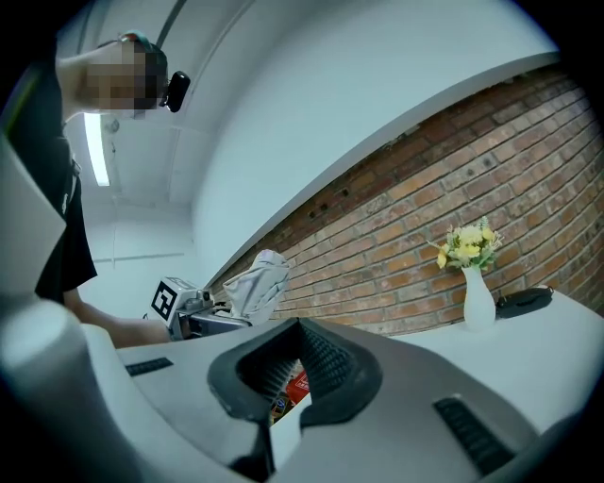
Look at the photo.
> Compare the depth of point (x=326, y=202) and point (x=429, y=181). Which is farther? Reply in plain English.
point (x=326, y=202)
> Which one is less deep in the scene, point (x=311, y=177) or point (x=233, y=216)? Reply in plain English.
Point (x=311, y=177), by the look of it.
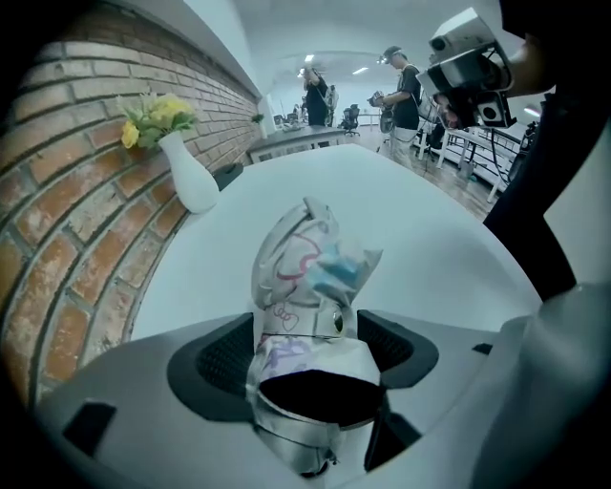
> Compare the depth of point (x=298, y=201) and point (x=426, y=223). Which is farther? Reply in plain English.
point (x=298, y=201)
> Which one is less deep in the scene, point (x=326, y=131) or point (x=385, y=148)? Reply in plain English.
Point (x=326, y=131), by the look of it.
